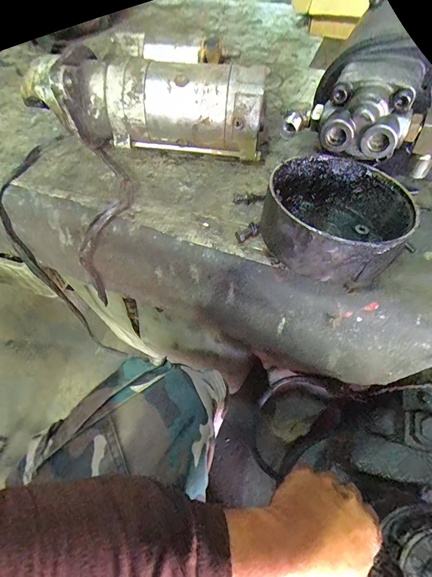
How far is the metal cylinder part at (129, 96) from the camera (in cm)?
34.8
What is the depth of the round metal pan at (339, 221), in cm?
25.4
